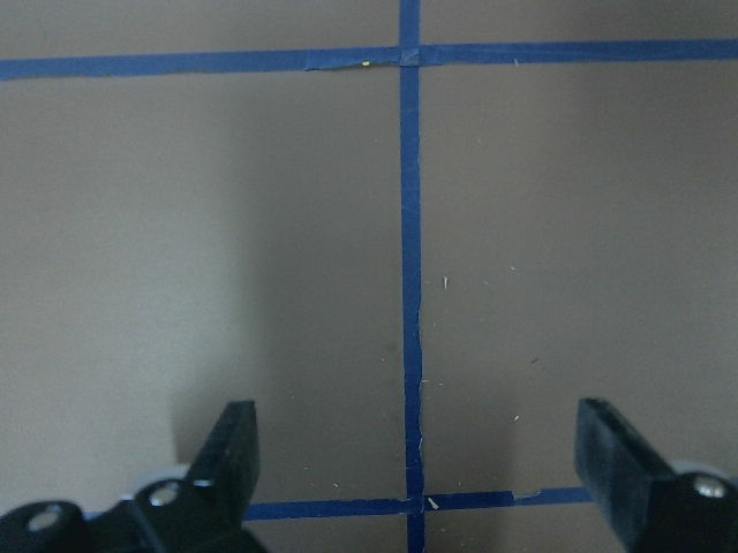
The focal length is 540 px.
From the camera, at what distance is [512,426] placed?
0.296 meters

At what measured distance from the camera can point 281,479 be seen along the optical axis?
0.975 ft

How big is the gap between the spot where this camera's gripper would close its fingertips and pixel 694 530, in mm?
86

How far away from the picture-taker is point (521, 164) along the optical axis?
0.274 metres

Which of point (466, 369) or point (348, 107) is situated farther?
point (466, 369)

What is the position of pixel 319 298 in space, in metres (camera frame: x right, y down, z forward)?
(-0.030, 0.012, 0.282)

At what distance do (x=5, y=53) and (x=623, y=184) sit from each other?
31.3 centimetres

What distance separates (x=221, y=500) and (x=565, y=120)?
238 mm

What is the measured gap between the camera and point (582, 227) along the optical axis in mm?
280

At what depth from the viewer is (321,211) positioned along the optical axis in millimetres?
275

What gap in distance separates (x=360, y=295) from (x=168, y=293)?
99mm

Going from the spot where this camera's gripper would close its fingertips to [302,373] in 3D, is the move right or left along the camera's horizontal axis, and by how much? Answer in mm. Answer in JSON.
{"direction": "left", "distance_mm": 52}

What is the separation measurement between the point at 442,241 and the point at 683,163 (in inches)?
5.11

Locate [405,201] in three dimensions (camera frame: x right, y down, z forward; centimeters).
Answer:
(1.4, -3.8, 27.5)

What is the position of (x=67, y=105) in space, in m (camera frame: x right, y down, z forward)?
(-0.152, -0.083, 0.263)

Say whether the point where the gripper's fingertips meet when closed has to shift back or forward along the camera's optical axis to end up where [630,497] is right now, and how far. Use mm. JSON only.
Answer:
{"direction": "back", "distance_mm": 48}

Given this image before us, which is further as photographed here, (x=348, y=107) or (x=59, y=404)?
(x=59, y=404)

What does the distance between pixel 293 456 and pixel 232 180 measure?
0.152 metres

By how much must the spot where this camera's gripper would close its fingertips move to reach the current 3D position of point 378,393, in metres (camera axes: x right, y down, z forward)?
(-0.011, 0.025, 0.132)

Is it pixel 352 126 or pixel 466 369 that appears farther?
pixel 466 369

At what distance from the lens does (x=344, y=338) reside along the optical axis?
0.286 meters

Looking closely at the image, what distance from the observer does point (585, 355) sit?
11.44 inches

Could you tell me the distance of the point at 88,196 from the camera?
0.271 meters

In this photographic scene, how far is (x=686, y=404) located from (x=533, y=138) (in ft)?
0.557

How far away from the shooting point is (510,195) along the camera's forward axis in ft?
0.905
